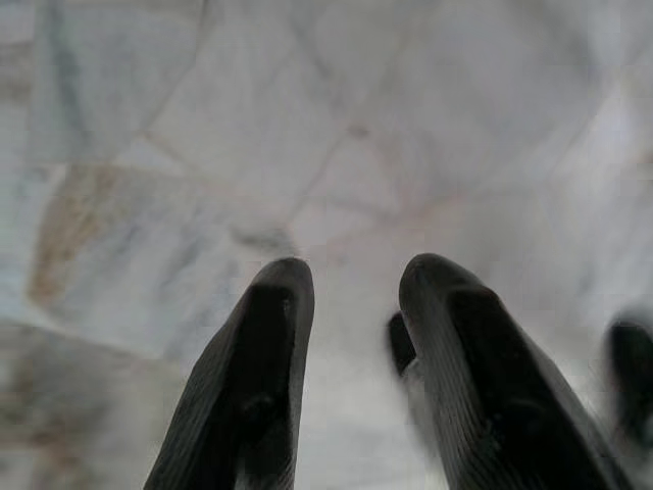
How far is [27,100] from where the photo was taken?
84.7 cm

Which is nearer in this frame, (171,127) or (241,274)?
(241,274)

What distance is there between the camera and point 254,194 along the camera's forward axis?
698 mm

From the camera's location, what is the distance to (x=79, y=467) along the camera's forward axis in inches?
32.62

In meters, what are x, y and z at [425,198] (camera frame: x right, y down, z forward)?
(0.151, -0.069, 0.662)

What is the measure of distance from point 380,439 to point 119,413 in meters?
0.52

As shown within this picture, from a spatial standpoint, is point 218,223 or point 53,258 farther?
point 53,258

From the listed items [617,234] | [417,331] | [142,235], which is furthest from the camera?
[142,235]

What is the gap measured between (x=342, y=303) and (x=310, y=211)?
156mm

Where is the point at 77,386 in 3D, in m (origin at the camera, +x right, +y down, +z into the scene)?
(-0.504, 0.287, 0.826)

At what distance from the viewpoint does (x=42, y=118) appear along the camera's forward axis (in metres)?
0.84

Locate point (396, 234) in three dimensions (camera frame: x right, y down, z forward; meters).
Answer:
(0.104, -0.013, 0.661)

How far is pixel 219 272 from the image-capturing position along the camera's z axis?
2.284 ft

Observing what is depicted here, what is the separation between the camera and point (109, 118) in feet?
2.69

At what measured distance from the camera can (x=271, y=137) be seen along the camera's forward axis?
0.71m

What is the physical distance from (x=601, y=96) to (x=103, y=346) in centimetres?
98.1

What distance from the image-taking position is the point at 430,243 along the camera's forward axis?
655mm

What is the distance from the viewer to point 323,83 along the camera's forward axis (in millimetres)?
709

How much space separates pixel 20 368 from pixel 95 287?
0.25 meters

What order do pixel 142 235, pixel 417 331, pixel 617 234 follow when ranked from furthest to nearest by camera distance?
pixel 142 235 > pixel 617 234 > pixel 417 331

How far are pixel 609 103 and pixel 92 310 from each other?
97.3 cm

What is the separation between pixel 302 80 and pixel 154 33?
347 mm
